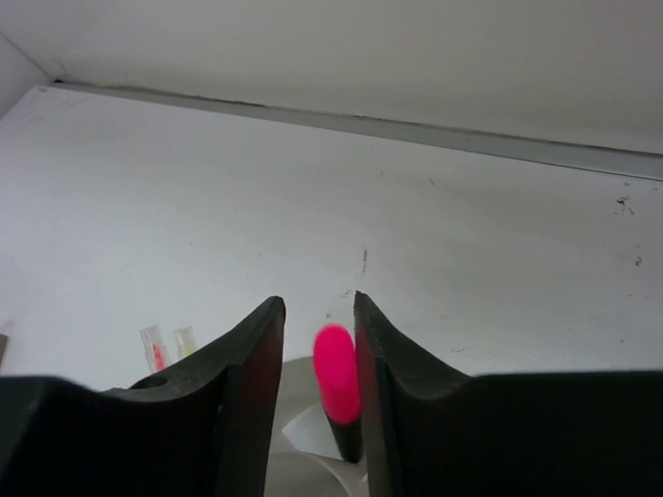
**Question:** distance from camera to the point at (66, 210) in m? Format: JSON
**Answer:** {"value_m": 0.514}

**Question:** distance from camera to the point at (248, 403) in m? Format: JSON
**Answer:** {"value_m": 0.091}

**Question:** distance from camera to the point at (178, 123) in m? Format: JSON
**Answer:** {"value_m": 0.523}

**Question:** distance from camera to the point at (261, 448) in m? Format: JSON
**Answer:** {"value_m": 0.106}

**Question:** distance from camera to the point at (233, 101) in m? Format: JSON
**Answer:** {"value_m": 0.519}

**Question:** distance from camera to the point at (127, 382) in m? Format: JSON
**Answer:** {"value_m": 0.340}

